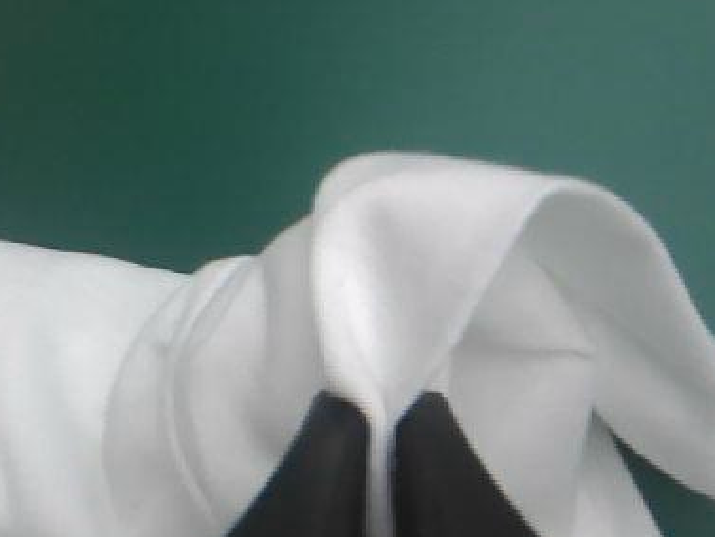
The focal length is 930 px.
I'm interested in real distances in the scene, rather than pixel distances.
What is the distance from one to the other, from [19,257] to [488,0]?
11.6 centimetres

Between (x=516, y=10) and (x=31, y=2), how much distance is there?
0.115 metres

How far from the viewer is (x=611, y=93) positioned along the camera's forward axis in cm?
19.3

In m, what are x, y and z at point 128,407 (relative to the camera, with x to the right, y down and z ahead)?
(-0.043, 0.026, 0.178)

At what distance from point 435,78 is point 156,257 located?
73mm

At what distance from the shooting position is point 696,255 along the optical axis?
0.185 metres

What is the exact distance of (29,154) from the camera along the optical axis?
218 millimetres

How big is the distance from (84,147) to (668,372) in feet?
0.444

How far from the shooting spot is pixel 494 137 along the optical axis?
0.646 feet

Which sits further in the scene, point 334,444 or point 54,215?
point 54,215

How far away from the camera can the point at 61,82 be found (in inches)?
8.61

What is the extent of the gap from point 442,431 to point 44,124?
0.149m

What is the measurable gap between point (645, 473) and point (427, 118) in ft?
0.275

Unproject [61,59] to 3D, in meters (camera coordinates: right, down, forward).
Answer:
(-0.069, -0.049, 0.219)

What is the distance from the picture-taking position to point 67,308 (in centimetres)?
19.5

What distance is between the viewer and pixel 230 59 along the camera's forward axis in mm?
211

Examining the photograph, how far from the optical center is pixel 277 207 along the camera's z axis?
20.5 cm

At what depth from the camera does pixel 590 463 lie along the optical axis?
18.1 centimetres

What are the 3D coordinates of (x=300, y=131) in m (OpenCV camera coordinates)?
(-0.013, -0.030, 0.206)

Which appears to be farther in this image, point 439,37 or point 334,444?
point 439,37
